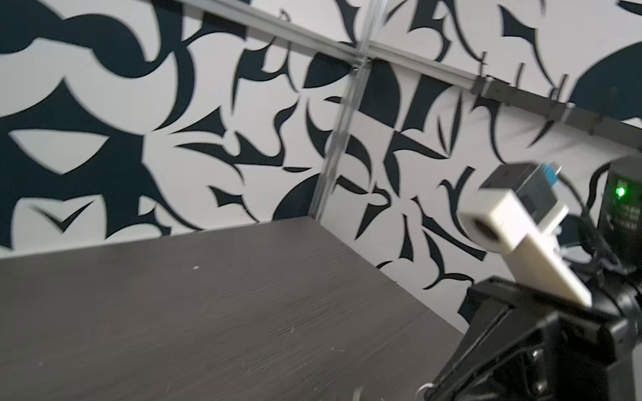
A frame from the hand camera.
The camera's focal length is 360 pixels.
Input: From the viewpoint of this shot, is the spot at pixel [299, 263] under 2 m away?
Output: Yes.
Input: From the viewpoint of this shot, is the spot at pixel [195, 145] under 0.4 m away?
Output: No.
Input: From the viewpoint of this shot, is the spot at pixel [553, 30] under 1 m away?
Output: Yes.
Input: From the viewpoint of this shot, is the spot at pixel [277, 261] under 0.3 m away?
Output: No.
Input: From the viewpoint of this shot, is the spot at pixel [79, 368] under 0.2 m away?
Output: No.
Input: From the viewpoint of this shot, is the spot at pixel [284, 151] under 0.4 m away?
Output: No.
